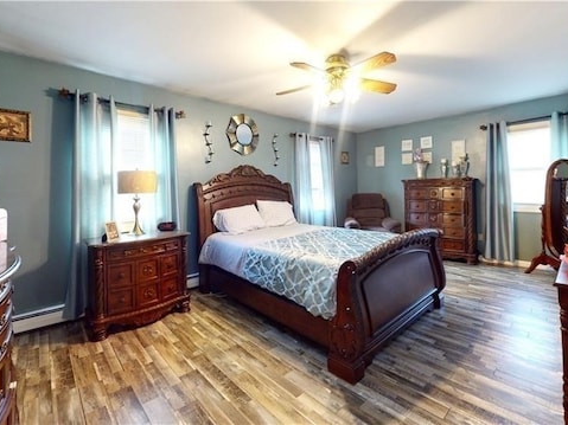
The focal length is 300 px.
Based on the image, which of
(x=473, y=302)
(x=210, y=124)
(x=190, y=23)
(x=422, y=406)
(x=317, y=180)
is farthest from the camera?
(x=317, y=180)

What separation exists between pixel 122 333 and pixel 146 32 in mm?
2524

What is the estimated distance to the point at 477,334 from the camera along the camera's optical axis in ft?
8.23

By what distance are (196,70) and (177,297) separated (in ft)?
7.57

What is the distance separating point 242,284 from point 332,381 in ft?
4.38

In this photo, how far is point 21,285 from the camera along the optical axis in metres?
2.58

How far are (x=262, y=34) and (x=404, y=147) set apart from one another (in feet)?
13.6

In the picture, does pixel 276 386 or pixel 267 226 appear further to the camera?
pixel 267 226

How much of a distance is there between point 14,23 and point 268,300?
9.37 ft

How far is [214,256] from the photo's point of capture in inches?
133

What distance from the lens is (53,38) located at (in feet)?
7.48

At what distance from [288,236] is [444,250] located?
3010 mm

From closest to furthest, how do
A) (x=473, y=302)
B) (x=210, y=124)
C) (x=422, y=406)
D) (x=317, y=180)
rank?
(x=422, y=406) → (x=473, y=302) → (x=210, y=124) → (x=317, y=180)

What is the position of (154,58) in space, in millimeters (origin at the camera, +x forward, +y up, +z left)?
(2675, 1413, 1189)

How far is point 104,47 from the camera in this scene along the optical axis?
2.45 m

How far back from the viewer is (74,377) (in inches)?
77.4

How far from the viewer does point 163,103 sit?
3.45m

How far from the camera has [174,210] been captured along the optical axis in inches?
136

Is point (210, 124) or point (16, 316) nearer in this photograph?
point (16, 316)

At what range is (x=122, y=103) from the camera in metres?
3.11

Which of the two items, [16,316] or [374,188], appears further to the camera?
[374,188]

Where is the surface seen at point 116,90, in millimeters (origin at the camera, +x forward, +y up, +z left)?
(3092, 1299, 1783)

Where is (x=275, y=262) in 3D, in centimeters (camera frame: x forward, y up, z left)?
(253, -43, 8)
